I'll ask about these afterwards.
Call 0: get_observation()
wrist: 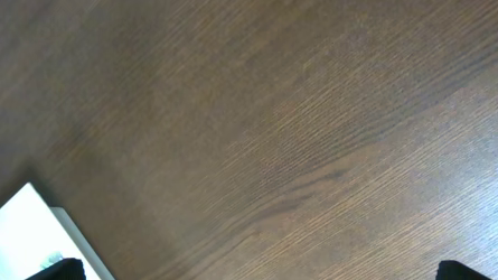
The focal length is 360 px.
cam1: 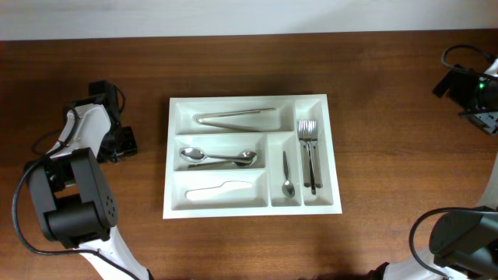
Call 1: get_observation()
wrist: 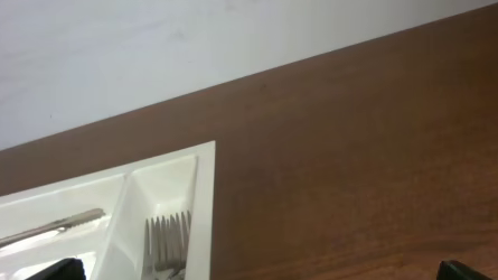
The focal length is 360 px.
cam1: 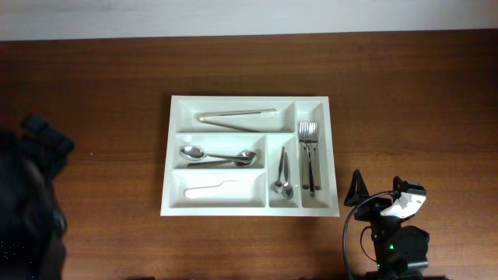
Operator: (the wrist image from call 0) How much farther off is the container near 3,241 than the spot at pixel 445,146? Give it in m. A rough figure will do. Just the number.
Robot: 0.06
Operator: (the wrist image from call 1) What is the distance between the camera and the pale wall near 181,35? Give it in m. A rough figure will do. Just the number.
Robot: 0.58
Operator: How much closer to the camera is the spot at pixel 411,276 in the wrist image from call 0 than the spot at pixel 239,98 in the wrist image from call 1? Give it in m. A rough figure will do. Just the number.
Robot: 0.25
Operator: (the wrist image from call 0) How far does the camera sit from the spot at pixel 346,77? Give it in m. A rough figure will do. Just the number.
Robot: 0.31
